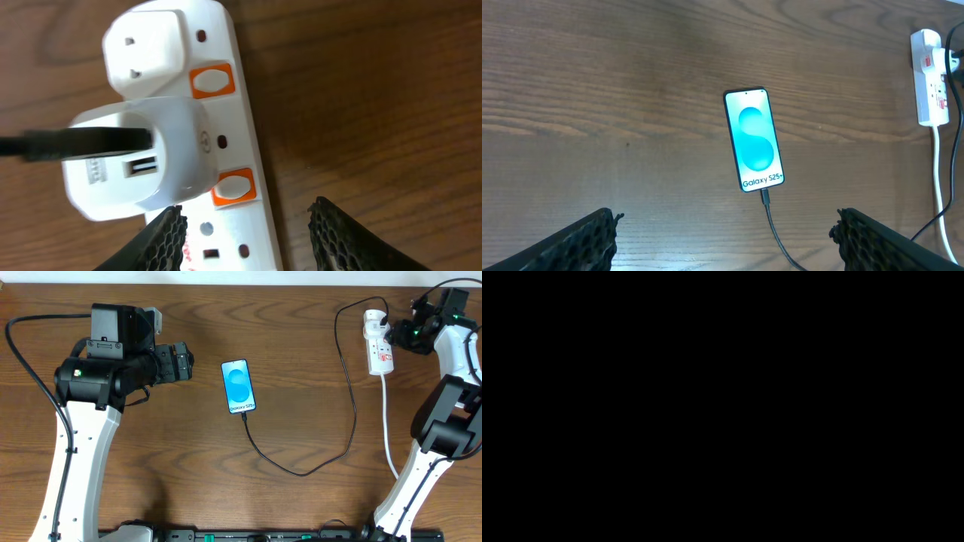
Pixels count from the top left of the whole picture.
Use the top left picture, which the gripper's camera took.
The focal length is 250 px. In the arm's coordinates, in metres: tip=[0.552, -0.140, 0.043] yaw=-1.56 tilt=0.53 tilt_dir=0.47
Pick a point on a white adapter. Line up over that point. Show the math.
White adapter: pixel (135, 162)
Spot straight below the gripper: (252, 207)
Offset right in the image ≈ -0.040 m
Offset up in the image ≈ 0.023 m
Image right, in the arm's axes = (cos(yaw), sin(yaw)) = (cos(-1.56), sin(-1.56)) = (0.011, -1.000)
Image up, in the arm's axes = (-sin(yaw), cos(yaw)) = (1.000, 0.011)
Move = offset right × image right + offset up × image up = -0.040 × (0.011, -1.000) + 0.023 × (1.000, 0.011) = (0.023, 0.040) m
Target = tip + move = (0.552, -0.140) + (0.023, 0.040) = (0.575, -0.100) m
Length of the move = √(0.023² + 0.040²) = 0.046 m
Already lined up (within 0.02 m)? 0.046 ≥ 0.02, so no
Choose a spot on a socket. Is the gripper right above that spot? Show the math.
Socket: pixel (241, 129)
Spot straight below the gripper: (252, 207)
Offset right in the image ≈ -0.006 m
Offset up in the image ≈ 0.039 m
Image right, in the arm's axes = (cos(yaw), sin(yaw)) = (cos(-1.56), sin(-1.56)) = (0.011, -1.000)
Image up, in the arm's axes = (-sin(yaw), cos(yaw)) = (1.000, 0.011)
Move = offset right × image right + offset up × image up = -0.006 × (0.011, -1.000) + 0.039 × (1.000, 0.011) = (0.039, 0.006) m
Target = tip + move = (0.552, -0.140) + (0.039, 0.006) = (0.591, -0.134) m
Length of the move = √(0.039² + 0.006²) = 0.039 m
Lined up (within 0.02 m)? 0.039 ≥ 0.02, so no
